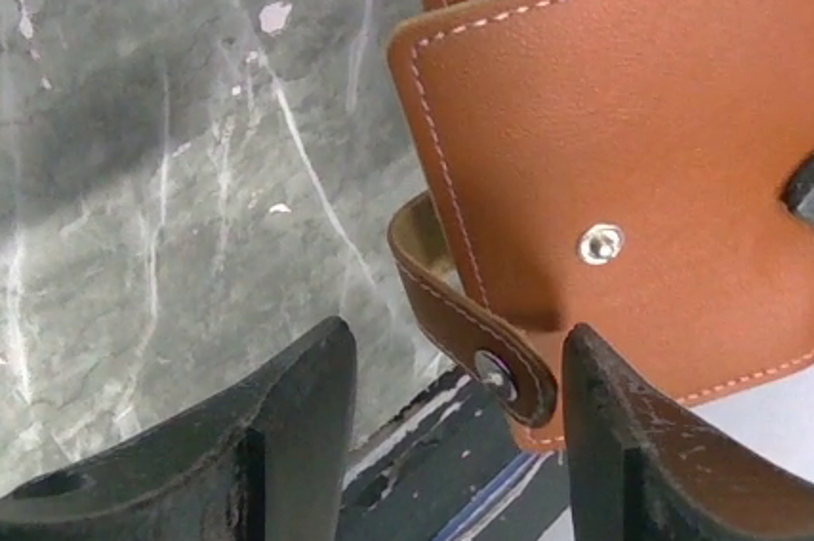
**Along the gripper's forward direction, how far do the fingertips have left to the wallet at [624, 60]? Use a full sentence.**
The along-axis distance from the fingertips to the wallet at [624, 60] works out to 18 mm.

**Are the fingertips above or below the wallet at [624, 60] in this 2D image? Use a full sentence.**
In the 2D image, the fingertips are below the wallet at [624, 60].

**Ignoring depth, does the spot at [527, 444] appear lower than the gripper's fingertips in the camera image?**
Yes.

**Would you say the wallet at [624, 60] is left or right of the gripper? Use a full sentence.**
To reach the wallet at [624, 60], the hand has to go right.

